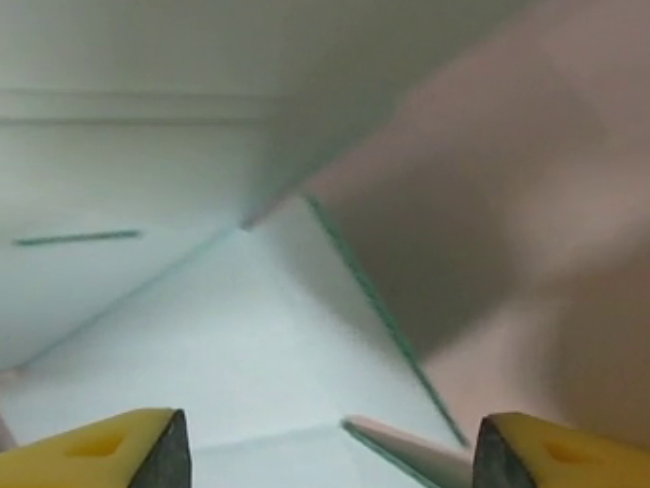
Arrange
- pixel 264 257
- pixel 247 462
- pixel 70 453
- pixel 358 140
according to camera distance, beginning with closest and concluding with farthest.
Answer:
pixel 70 453 → pixel 358 140 → pixel 264 257 → pixel 247 462

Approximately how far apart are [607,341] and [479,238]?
2.0cm

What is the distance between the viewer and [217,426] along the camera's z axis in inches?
6.70

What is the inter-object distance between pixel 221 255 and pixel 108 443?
6.7 cm

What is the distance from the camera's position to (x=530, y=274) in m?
0.09

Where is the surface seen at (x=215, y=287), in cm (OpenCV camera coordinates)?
(-2.2, 0.9, 15.2)

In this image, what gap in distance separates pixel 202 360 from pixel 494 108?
99 millimetres

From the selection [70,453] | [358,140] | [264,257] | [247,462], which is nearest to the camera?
[70,453]

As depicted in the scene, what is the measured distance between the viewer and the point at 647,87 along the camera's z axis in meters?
0.08

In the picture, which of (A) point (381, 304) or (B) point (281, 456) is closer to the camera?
(A) point (381, 304)

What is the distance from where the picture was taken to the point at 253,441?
0.16 meters

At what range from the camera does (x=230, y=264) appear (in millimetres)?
146

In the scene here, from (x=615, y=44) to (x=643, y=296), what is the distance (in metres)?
0.03

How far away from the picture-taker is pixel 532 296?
3.74 inches

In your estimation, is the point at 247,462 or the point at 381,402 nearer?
the point at 381,402

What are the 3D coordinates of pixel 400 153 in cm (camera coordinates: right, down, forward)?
(1.1, -1.3, 10.4)

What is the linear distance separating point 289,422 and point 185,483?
5.2cm

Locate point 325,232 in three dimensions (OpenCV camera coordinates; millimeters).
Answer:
(0, -2, 122)

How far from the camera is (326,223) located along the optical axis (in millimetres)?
121

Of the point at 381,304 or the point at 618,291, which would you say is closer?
the point at 618,291

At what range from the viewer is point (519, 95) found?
87 mm

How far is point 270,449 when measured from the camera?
155mm

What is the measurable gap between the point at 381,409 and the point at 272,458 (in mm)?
42
